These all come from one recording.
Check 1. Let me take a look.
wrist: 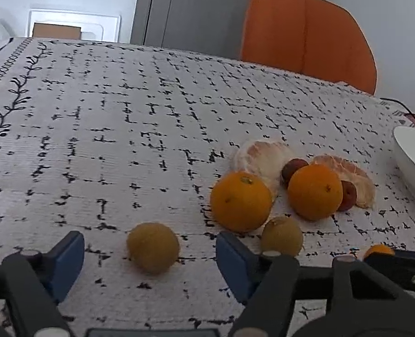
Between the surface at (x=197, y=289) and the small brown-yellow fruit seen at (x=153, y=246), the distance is 0.034 m.
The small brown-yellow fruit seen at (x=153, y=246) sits 0.164 m from the camera.
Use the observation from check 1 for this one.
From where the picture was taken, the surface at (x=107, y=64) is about 0.396 m away.
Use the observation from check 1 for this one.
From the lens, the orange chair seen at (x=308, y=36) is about 0.854 m away.
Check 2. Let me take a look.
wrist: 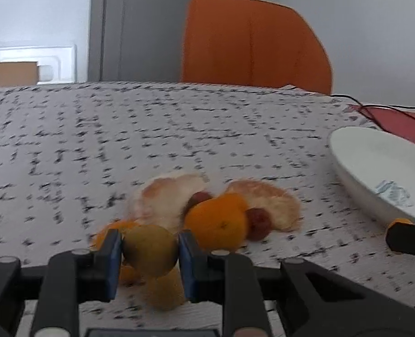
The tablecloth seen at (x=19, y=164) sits 0.276 m from the camera.
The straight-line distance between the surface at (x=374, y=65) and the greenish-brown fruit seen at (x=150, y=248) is 1.197 m.
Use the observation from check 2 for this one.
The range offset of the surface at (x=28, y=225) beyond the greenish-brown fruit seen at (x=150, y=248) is 0.087 m.
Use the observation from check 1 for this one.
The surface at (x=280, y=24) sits 0.772 m from the camera.
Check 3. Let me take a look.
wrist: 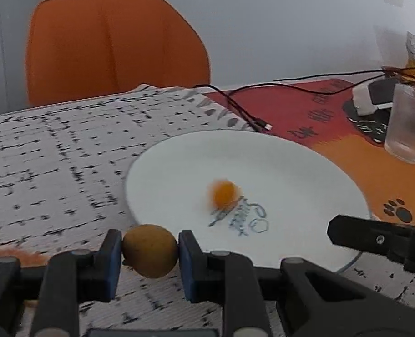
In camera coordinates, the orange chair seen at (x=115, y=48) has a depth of 0.764 m.
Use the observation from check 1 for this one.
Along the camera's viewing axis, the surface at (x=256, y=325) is 0.067 m out.
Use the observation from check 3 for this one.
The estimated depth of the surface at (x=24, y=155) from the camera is 0.337 m.
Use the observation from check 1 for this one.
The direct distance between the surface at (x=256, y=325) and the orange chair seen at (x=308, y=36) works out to 0.920 m.
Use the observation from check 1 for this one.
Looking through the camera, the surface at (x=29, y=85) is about 0.302 m away.
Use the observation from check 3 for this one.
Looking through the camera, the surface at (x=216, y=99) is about 0.543 m away.
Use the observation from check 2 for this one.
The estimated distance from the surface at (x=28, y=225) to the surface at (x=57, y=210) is 0.026 m.
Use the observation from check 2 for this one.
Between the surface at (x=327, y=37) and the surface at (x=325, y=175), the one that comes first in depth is the surface at (x=325, y=175).
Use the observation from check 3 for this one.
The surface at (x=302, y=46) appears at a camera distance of 0.932 m.
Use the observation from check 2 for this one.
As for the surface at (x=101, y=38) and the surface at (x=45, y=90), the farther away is the surface at (x=101, y=38).
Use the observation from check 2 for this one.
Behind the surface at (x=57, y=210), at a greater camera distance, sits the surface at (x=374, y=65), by 0.833 m.
